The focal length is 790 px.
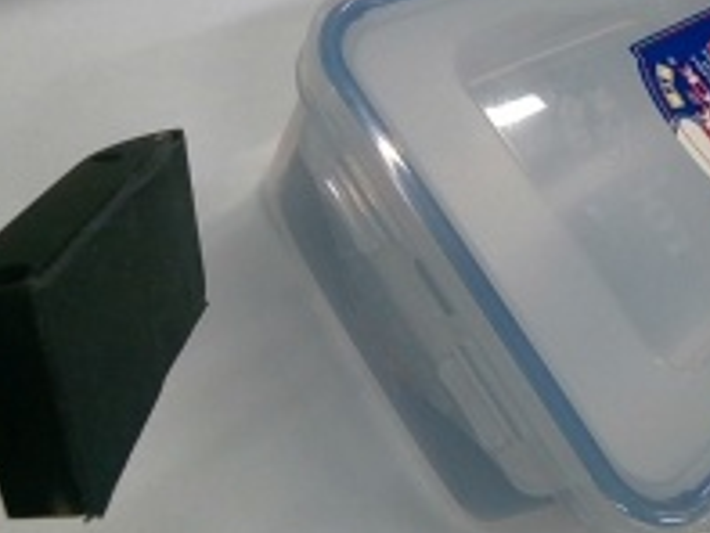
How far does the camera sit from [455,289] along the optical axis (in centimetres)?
14.0

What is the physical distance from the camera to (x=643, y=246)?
0.499 feet

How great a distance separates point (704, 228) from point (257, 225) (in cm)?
10.8

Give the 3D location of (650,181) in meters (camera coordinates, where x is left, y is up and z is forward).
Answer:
(-0.062, 0.018, 0.159)

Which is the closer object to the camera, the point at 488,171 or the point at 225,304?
the point at 488,171

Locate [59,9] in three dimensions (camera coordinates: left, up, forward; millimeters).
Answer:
(78, 69, 210)

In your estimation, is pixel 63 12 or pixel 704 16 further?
pixel 63 12

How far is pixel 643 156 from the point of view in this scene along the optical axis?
16.0 cm

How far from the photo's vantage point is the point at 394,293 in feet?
0.492

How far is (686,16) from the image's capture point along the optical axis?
0.605ft

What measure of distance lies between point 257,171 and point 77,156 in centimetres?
4.4

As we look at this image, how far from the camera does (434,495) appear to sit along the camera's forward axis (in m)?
0.191

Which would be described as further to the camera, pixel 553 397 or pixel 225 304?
pixel 225 304

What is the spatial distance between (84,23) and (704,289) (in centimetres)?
16.9

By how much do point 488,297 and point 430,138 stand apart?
0.033 metres

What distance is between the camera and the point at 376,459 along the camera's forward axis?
0.190 m

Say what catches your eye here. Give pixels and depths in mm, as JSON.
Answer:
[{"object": "container", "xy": [621, 203], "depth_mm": 154}]

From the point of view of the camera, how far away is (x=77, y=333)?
0.257 feet
